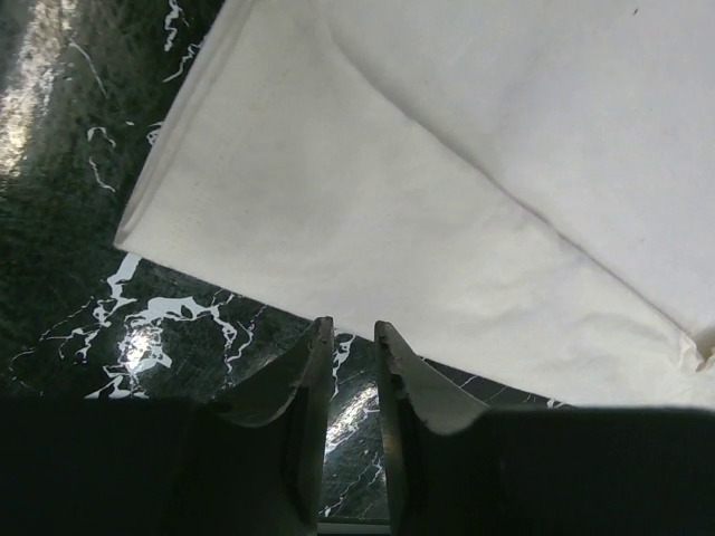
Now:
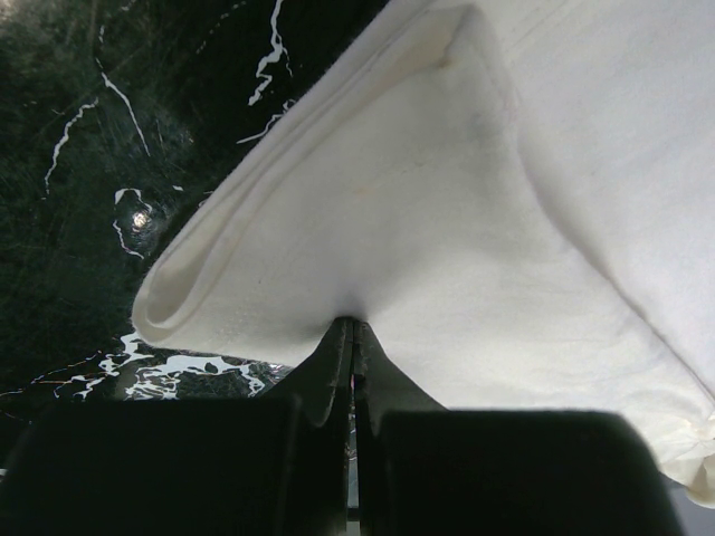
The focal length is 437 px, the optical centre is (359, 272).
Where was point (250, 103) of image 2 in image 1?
[166, 49]
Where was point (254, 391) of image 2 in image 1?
[229, 340]
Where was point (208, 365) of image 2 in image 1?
[183, 309]
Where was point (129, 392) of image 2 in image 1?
[121, 348]
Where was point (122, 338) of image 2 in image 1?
[108, 280]
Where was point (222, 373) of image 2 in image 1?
[197, 318]
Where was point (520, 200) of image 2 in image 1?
[380, 106]
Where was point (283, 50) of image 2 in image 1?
[178, 9]
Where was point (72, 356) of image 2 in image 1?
[70, 305]
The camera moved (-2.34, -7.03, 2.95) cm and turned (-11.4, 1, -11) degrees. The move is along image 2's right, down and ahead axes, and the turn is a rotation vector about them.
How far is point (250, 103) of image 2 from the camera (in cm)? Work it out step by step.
Same point in image 1: (166, 49)
Lens distortion: small
Without the rotation = (166, 49) rotated by (11.4, -1, 11) degrees = (190, -118)
Disparity in y = -118 - 103 = -221 px
Pixels from centre = -118 - 272 = -390 px
Depth = (focal length * move down - pixels from centre * move ahead) / disparity = (437 * (-7.03) - (-390) * 2.95) / (-221) = (-3072.11 - (-1150.5)) / (-221) = -1921.61 / (-221) = 8.7 cm
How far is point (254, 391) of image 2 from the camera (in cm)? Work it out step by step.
Same point in image 1: (229, 340)
Lens distortion: small
Without the rotation = (229, 340) rotated by (11.4, -1, 11) degrees = (219, 226)
Disparity in y = 226 - 391 = -165 px
Pixels from centre = 226 - 272 = -46 px
Depth = (focal length * move down - pixels from centre * move ahead) / disparity = (437 * (-7.03) - (-46) * 2.95) / (-165) = (-3072.11 - (-135.7)) / (-165) = -2936.41 / (-165) = 17.8 cm
